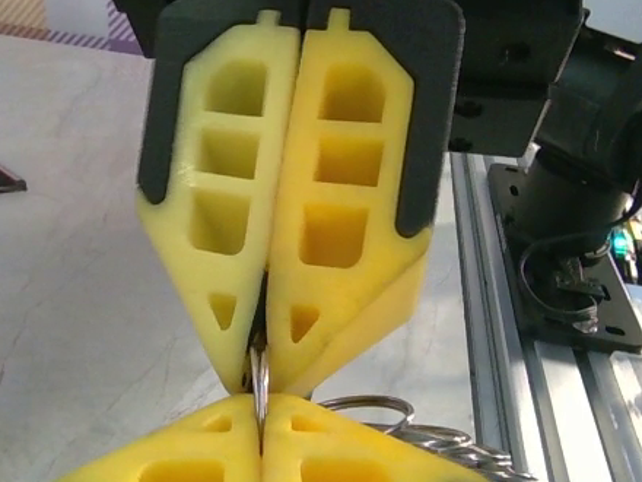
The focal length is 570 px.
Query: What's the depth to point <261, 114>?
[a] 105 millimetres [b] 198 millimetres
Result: [a] 105 millimetres
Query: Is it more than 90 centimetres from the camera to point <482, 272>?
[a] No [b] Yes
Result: [a] No
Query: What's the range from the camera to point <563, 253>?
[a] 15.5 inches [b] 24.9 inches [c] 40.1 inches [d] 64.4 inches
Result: [a] 15.5 inches
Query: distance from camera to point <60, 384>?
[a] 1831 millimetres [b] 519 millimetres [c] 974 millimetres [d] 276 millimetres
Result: [d] 276 millimetres
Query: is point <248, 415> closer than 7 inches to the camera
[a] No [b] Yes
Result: [b] Yes
